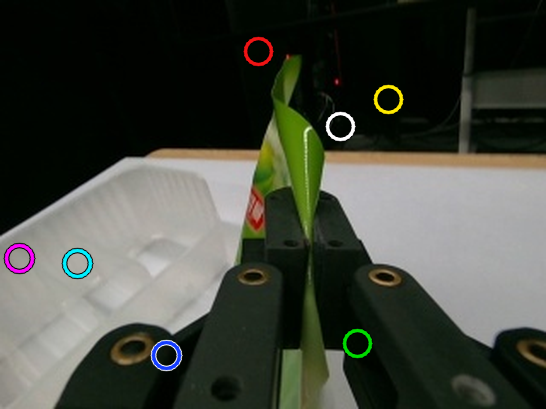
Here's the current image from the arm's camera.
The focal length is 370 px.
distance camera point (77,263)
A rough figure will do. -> 368mm
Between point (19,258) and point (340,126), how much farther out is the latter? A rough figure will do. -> 1748mm
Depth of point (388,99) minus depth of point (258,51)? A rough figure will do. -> 420mm
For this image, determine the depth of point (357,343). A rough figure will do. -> 75mm
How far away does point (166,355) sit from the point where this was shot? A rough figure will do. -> 56mm
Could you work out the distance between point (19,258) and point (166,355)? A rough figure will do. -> 349mm
